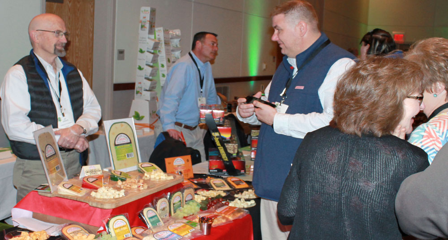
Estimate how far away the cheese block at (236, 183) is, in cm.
261.0
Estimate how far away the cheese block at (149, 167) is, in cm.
209.4
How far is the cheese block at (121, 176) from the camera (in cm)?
193.2
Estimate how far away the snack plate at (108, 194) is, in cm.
167.6
